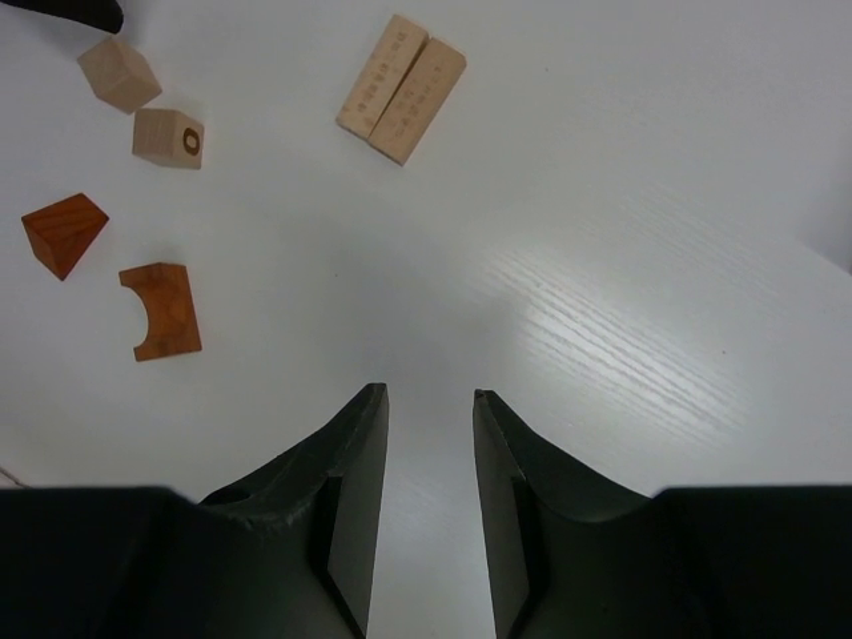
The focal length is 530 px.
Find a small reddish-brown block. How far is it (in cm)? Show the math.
Location: (60, 229)
Edges: (36, 256), (88, 200)
Apparent size = sqrt((88 - 36)**2 + (256 - 200)**2) = 76 px
Actual size ~ 5.2 cm
Depth = focal length * actual size / apparent size = 530 * 5.2 / 76 = 36.3 cm
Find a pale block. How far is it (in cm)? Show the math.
Location: (404, 39)
Edges: (365, 66), (396, 86)
Apparent size = sqrt((396 - 365)**2 + (86 - 66)**2) = 37 px
Actual size ~ 2.4 cm
Depth = focal length * actual size / apparent size = 530 * 2.4 / 37 = 34.4 cm
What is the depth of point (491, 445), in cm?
10.6
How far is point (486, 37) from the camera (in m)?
0.325
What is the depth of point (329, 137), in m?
0.340
